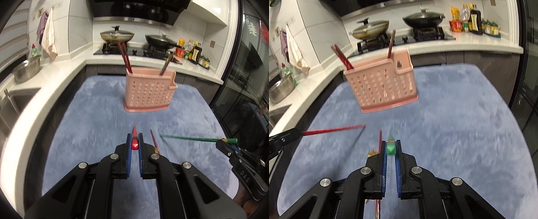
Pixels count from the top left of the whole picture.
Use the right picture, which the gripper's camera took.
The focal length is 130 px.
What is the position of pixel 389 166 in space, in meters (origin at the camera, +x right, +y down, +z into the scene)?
(-0.029, 0.121, 0.259)

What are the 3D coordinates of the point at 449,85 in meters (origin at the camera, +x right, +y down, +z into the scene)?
(0.163, -0.086, 0.434)

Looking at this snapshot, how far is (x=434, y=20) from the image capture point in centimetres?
72.8

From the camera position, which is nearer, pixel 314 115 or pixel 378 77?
pixel 378 77

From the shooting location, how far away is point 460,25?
881 millimetres

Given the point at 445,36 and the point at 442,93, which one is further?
the point at 445,36

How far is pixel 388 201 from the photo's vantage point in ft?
0.654

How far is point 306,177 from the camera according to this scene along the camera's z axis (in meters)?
0.248

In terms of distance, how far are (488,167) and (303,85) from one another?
973 mm

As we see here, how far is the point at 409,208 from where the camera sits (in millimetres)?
183

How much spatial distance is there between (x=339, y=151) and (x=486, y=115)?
410mm

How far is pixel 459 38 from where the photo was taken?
2.431ft

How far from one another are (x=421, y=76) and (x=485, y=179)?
1.391 ft

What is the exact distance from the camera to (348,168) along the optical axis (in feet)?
0.862

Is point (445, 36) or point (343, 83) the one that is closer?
point (343, 83)

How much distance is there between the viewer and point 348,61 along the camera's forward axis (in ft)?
1.133

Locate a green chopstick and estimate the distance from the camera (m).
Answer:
(391,150), 0.108 m

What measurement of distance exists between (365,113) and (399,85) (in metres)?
0.141
